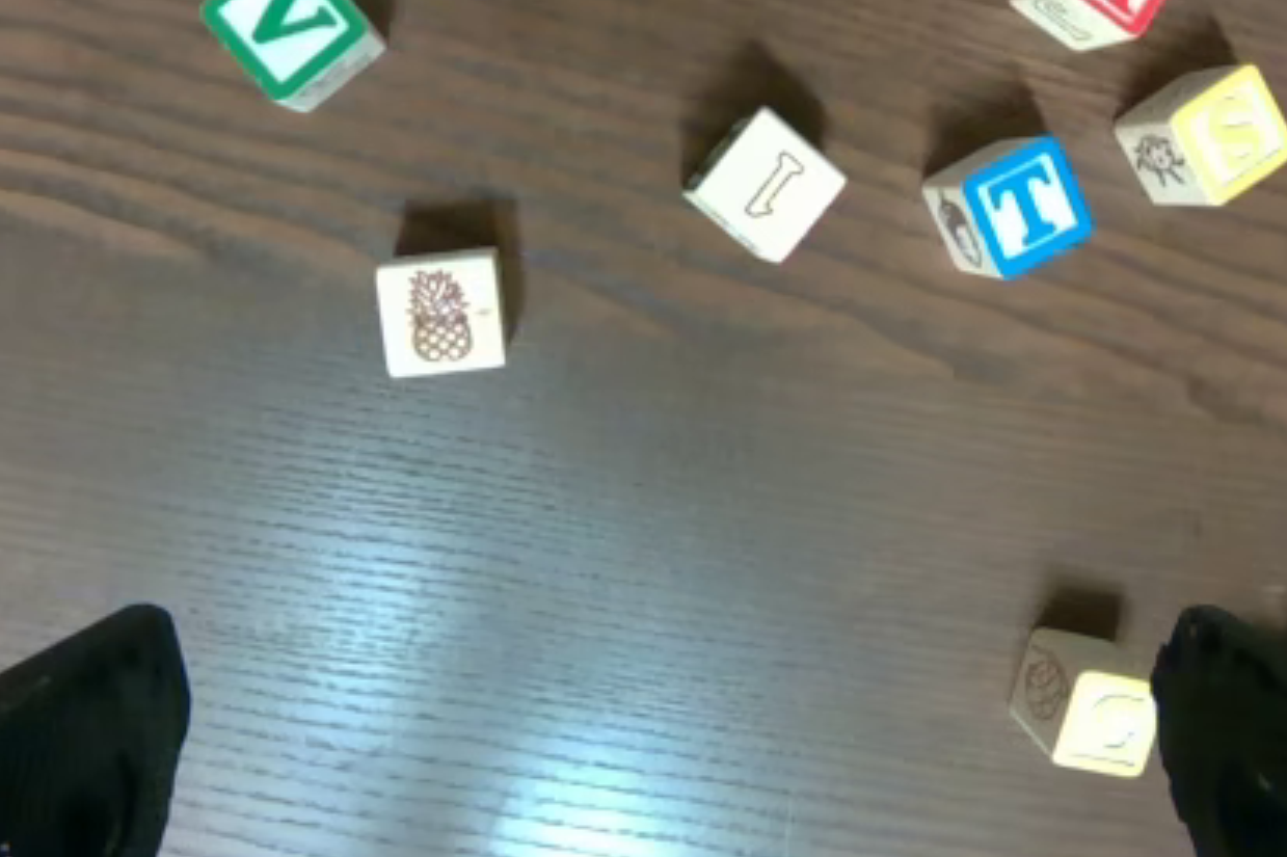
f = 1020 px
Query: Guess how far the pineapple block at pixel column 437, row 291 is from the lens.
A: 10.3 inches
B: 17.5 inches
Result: A: 10.3 inches
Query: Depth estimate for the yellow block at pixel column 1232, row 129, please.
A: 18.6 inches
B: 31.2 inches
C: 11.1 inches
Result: C: 11.1 inches
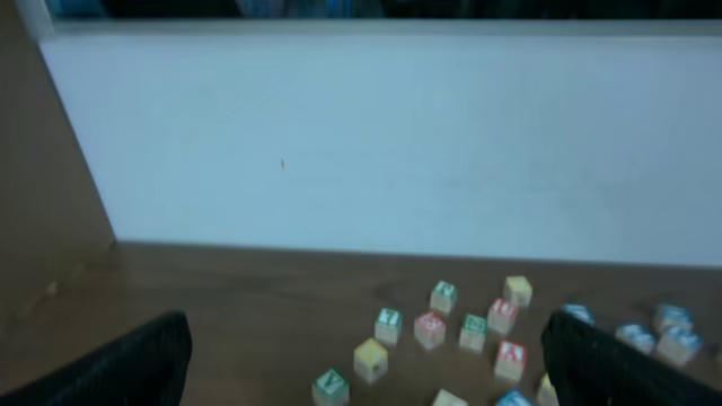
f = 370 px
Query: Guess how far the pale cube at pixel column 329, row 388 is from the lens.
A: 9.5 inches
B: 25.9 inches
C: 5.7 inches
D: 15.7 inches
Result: D: 15.7 inches
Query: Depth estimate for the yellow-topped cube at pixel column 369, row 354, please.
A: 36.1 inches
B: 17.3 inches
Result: B: 17.3 inches
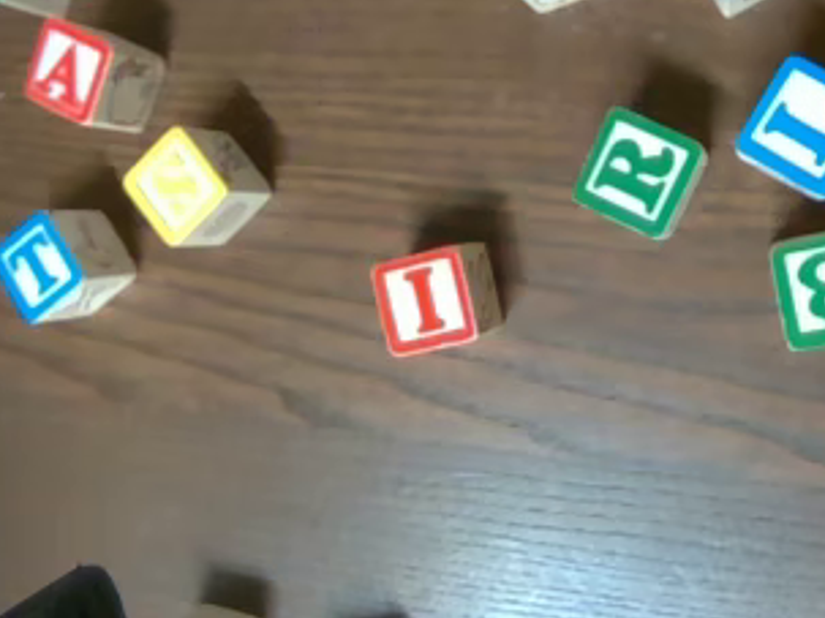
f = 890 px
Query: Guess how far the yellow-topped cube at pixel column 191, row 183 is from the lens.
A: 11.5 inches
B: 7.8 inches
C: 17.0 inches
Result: A: 11.5 inches
